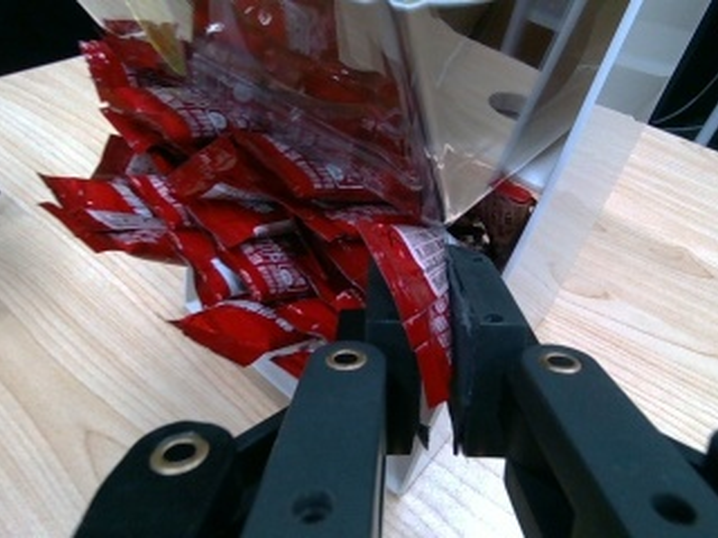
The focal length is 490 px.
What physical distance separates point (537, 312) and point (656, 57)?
11.6cm

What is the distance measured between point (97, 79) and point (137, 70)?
0.042 ft

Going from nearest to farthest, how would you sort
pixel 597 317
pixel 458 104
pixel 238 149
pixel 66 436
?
pixel 458 104 < pixel 238 149 < pixel 66 436 < pixel 597 317

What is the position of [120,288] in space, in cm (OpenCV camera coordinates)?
(-12.0, 1.0, 25.2)

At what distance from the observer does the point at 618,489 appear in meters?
0.049

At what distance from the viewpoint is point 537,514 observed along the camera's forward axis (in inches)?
2.65

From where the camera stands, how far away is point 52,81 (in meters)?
0.395

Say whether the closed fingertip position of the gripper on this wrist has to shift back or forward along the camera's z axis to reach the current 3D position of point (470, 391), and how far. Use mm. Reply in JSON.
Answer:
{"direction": "back", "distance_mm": 32}

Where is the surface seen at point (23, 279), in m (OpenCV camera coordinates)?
(-0.168, 0.005, 0.252)

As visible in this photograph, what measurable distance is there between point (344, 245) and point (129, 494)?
0.060 m

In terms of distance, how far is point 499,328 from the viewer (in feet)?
0.253

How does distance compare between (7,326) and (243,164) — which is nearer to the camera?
(243,164)

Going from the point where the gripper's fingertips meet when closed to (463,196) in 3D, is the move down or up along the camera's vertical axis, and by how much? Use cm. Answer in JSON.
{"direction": "up", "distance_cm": 2.3}

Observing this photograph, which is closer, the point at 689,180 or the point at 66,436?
the point at 66,436

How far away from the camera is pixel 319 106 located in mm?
100

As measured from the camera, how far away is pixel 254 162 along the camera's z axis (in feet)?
0.380

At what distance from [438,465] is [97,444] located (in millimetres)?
135

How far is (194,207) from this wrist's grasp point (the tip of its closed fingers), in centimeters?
6.5

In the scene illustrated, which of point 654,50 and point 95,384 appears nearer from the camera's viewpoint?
point 654,50

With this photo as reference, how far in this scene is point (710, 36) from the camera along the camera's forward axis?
135.1 centimetres

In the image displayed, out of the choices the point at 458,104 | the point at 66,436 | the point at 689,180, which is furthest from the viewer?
the point at 689,180

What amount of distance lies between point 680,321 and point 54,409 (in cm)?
30.6

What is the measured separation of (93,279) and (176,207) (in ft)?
0.461

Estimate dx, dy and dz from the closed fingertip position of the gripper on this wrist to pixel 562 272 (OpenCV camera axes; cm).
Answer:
(7.6, -0.7, 10.2)

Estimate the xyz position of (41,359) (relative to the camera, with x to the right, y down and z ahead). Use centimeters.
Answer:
(-14.0, 4.0, 22.1)

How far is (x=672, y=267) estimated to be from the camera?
0.286m

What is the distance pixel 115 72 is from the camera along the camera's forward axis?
142mm
